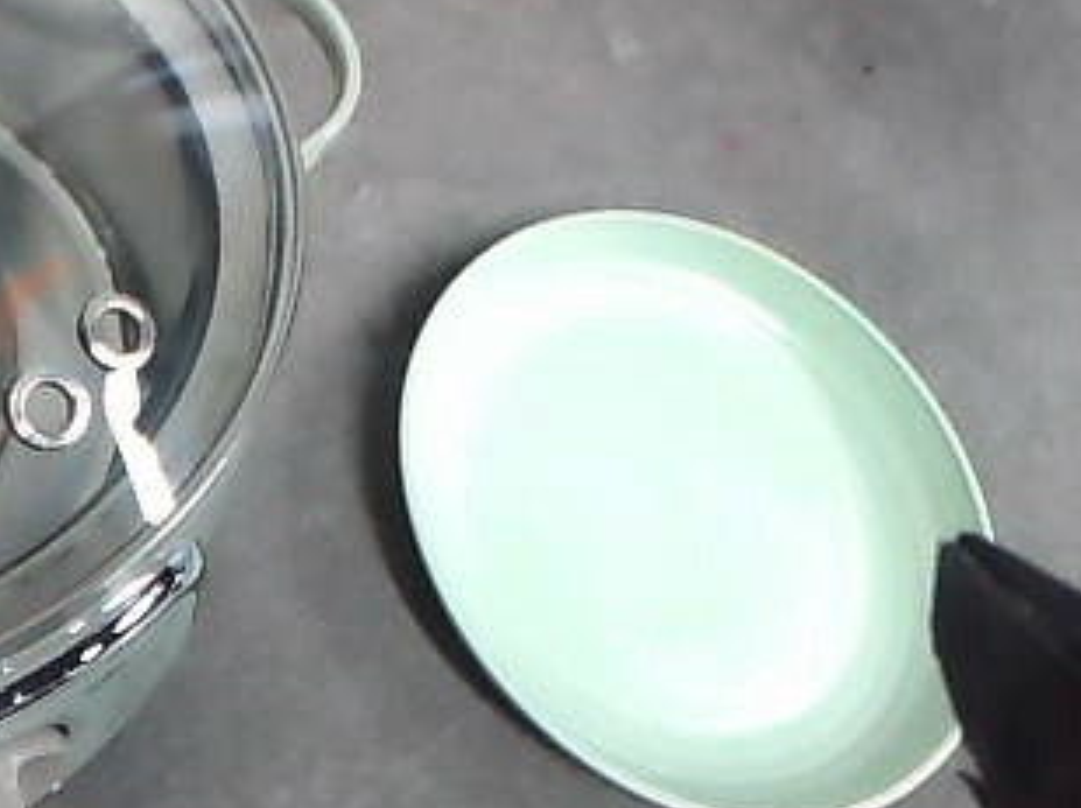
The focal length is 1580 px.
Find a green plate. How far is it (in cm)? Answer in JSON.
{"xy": [687, 487], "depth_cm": 52.0}
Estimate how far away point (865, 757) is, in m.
0.47
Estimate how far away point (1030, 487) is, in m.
0.57
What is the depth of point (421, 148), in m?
0.57
